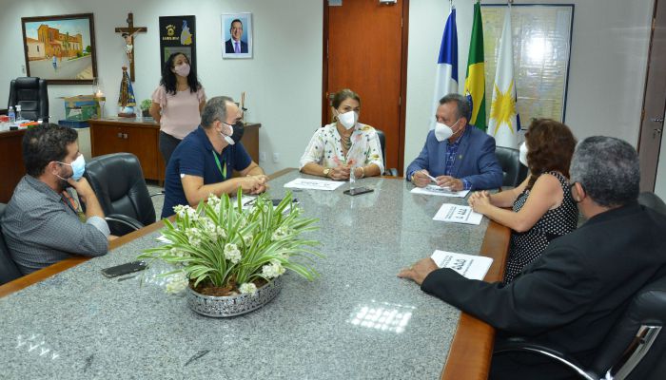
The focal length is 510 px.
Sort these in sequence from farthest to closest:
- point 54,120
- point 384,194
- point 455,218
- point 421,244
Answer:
point 54,120 > point 384,194 > point 455,218 > point 421,244

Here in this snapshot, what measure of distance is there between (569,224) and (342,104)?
163 cm

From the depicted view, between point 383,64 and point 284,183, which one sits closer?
point 284,183

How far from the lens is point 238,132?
261 centimetres

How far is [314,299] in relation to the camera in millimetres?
1384

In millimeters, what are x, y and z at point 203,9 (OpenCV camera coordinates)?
(-1503, -2086, 5844)

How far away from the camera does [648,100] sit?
434 cm

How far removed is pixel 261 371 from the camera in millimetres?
1041

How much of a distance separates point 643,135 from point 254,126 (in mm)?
3873

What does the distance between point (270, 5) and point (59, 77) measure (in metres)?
3.28

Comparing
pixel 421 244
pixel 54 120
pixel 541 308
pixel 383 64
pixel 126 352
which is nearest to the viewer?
pixel 126 352

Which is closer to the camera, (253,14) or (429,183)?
(429,183)

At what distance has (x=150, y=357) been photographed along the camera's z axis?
108 cm

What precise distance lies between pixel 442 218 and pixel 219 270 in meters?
1.22

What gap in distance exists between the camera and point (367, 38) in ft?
17.5

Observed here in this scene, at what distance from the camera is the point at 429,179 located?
2.86 m

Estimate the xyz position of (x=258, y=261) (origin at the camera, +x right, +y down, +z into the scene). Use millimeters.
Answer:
(-185, 178, 1254)

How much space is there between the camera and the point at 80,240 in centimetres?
162

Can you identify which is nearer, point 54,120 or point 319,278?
point 319,278

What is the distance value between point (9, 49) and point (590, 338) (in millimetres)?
8109

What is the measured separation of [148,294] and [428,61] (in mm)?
4252

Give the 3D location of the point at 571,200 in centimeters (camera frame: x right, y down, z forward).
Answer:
(94, 4, 200)

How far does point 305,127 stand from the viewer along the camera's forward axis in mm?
5746
